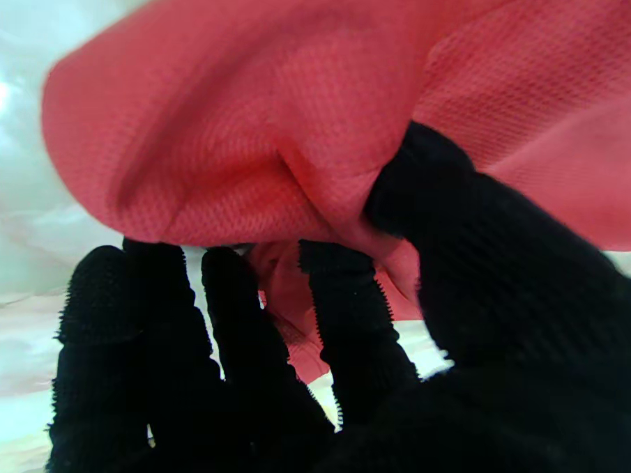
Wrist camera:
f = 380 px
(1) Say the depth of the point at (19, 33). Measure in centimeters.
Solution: 7.1
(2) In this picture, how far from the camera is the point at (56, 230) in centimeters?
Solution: 11.7
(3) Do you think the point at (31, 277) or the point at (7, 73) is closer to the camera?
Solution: point at (7, 73)
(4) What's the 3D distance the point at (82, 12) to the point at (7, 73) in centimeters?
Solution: 2.3
